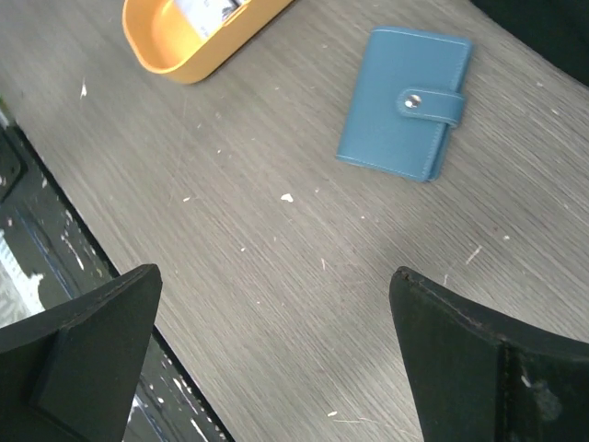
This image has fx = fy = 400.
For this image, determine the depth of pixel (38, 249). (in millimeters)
approx. 456 mm
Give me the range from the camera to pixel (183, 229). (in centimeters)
approx. 38.6 cm
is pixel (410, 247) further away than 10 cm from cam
yes
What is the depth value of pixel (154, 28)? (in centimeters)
approx. 39.0 cm
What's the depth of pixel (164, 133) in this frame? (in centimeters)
approx. 39.7 cm
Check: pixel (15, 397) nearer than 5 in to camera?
yes
